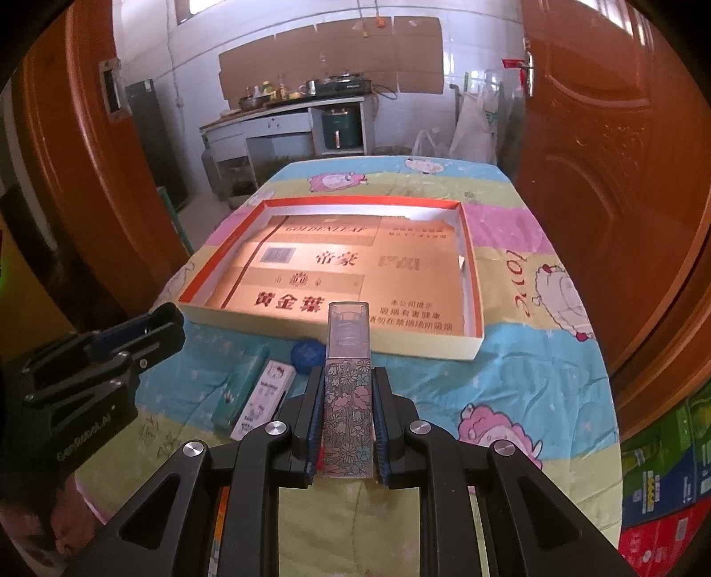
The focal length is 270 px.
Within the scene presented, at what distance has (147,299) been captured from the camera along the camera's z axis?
0.31 m

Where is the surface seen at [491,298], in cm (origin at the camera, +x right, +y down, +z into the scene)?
(14.4, -0.6, 25.5)

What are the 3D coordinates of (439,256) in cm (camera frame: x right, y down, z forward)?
(10.2, -5.5, 30.3)

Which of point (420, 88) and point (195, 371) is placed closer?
point (195, 371)

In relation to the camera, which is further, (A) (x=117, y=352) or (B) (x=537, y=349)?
(B) (x=537, y=349)

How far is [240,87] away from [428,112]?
5.110 feet

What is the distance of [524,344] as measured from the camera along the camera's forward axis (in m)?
0.21

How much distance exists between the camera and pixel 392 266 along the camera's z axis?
0.30 meters

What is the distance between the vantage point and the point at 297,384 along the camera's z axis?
21.6 centimetres

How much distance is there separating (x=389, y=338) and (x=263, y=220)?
11.73 inches

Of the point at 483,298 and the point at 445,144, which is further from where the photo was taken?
the point at 445,144

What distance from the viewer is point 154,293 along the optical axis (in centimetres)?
31.8

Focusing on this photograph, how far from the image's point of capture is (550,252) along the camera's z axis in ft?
0.99

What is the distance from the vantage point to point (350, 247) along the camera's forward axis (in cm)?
32.4

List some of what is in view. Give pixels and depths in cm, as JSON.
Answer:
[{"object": "white box", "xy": [265, 400], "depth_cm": 19.9}, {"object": "slim rectangular bottle", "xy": [348, 408], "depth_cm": 10.5}, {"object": "teal box", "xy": [241, 390], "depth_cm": 20.4}]

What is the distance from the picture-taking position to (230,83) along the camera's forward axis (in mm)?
1606

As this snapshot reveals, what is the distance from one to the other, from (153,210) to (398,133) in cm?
194.0

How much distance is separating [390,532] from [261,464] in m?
0.13
